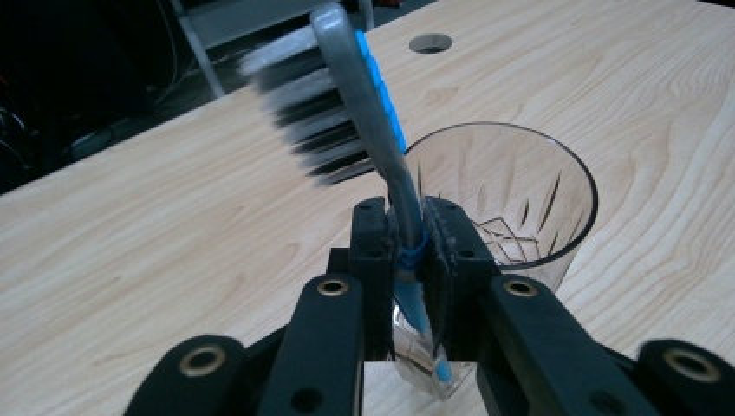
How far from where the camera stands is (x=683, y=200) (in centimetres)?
24.8

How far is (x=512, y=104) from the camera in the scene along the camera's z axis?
1.108ft

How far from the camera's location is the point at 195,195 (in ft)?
1.034

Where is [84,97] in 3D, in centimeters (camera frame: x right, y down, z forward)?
(-110.8, -43.2, 145.6)

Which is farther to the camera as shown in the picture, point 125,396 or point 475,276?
point 125,396

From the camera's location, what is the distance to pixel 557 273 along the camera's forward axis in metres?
0.130

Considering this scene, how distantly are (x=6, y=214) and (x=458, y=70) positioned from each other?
17.41 inches

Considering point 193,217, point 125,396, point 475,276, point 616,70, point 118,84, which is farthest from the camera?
point 118,84

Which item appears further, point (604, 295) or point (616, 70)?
point (616, 70)

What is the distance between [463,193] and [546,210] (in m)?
0.044

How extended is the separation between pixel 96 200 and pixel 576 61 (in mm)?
468

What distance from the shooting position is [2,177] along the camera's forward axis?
3.810ft

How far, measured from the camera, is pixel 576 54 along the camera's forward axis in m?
0.378

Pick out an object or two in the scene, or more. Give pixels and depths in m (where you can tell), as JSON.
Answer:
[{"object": "toothbrush", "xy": [368, 111]}, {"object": "tumbler", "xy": [510, 196], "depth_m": 0.197}]

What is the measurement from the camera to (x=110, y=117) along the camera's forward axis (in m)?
1.554

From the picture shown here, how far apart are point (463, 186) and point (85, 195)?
0.331 metres

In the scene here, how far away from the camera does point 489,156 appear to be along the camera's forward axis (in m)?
0.182

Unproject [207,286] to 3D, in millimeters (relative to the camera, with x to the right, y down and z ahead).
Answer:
(-108, 53, 253)
